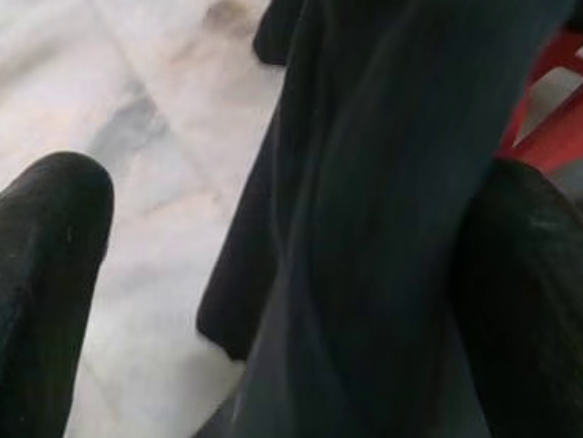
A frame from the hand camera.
The spot at pixel (392, 410) — depth? No need to be exact.
0.10 meters
Looking at this photo, what's the depth of the spot at pixel (71, 38)? No need to be exact.
0.96 meters
Quick one: depth of the spot at pixel (424, 21)? No need to be exact.
0.07 meters
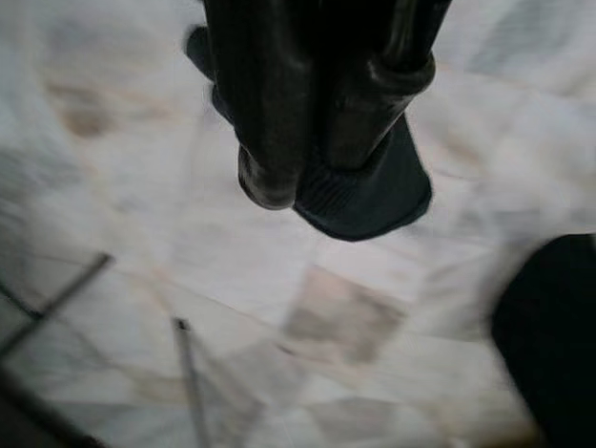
The spot at pixel (323, 353) — depth? No need to be exact.
1.04 meters
Looking at this photo, what's the depth of the spot at pixel (165, 219)? No need to be exact.
0.82 meters
Quick one: depth of the spot at pixel (524, 315)? No need to be exact.
0.79 meters
